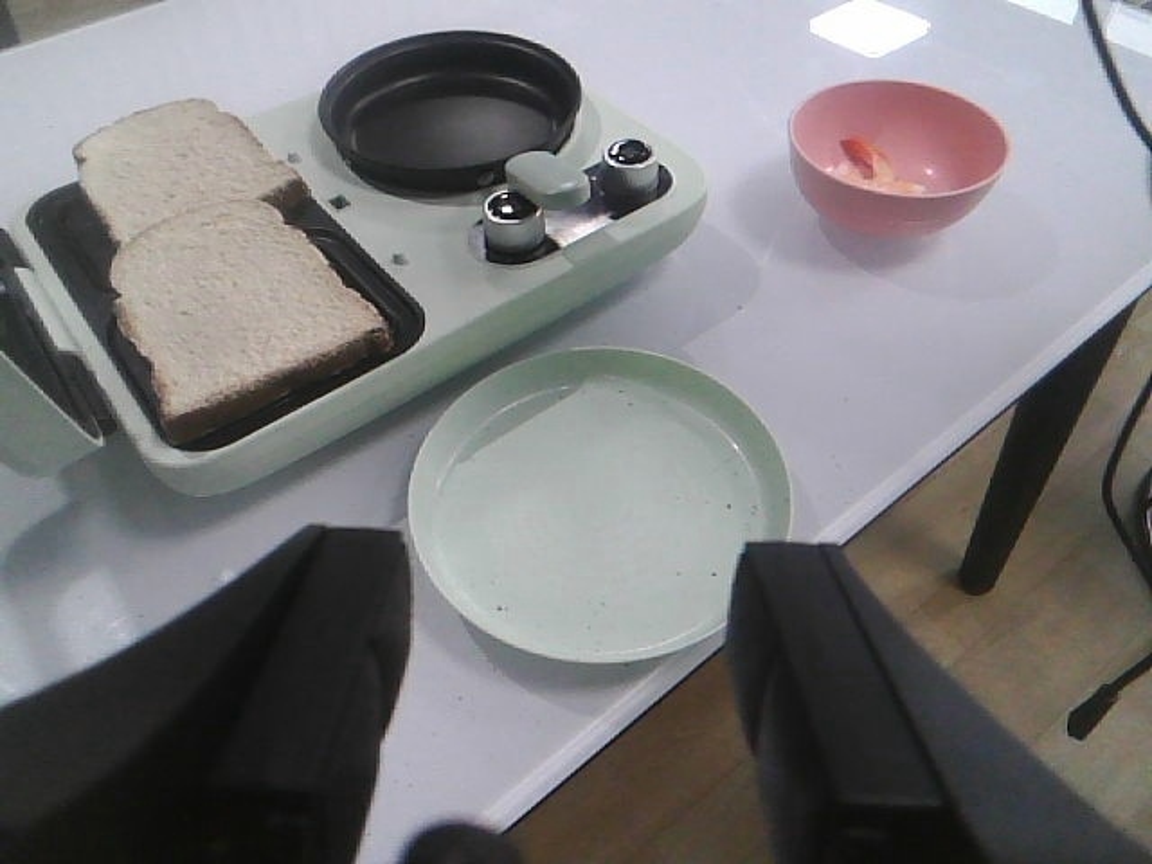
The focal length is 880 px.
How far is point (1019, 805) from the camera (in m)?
0.069
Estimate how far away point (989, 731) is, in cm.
7.7
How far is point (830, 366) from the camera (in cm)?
50.8
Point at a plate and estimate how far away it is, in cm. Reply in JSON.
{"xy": [589, 494], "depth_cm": 44.6}
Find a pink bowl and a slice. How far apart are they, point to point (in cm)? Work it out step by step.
Pink bowl: at (942, 143), depth ≈ 59.7 cm
Slice: at (238, 314), depth ≈ 43.5 cm
Gap across the image ≈ 43.1 cm
Depth gap = 59.7 - 43.5 = 16.2 cm
Total distance = √(gap across the image² + depth gap²) = √(43.1² + 16.2²) = 46.0 cm
